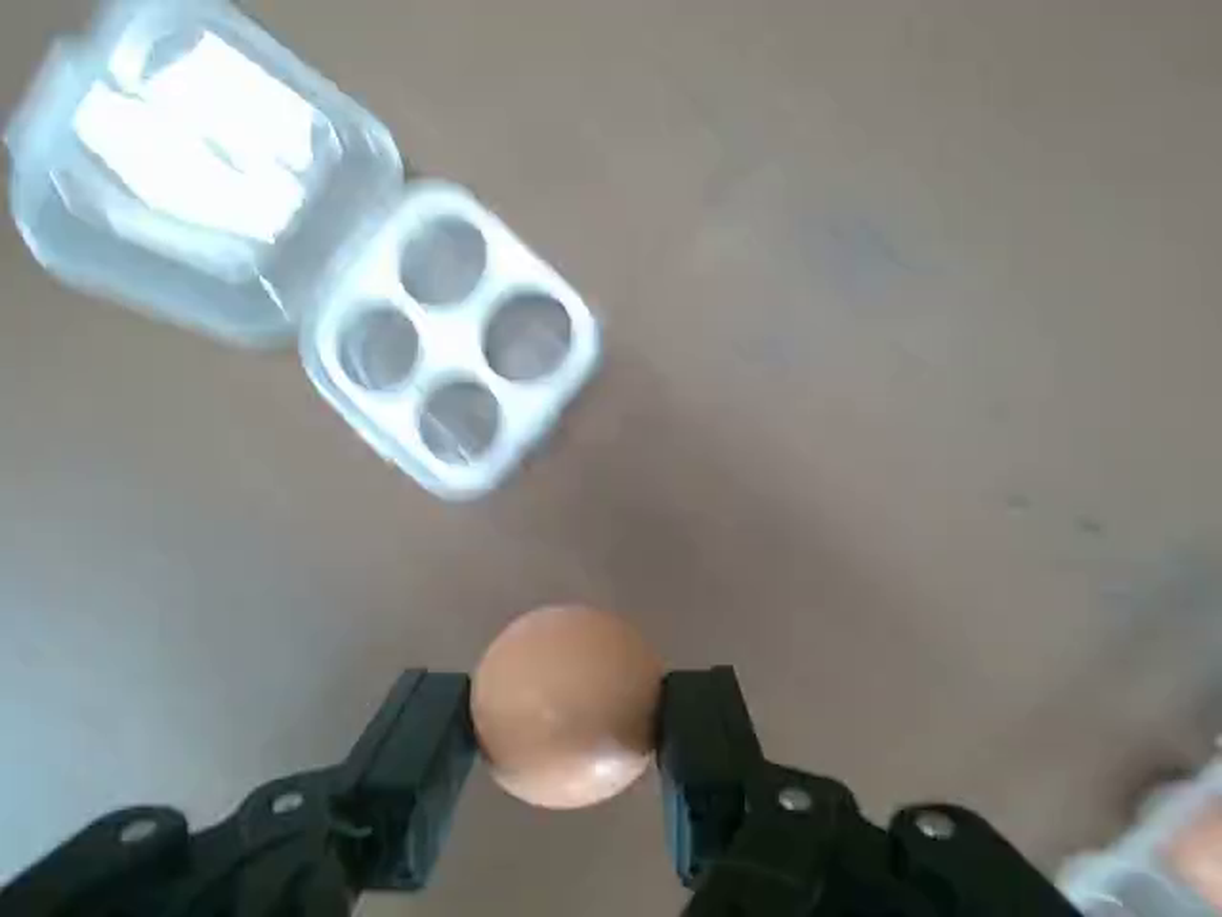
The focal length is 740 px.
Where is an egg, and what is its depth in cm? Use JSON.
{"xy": [566, 703], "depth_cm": 12.2}
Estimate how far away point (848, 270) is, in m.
0.308
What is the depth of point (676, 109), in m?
0.307
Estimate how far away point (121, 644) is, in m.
0.386
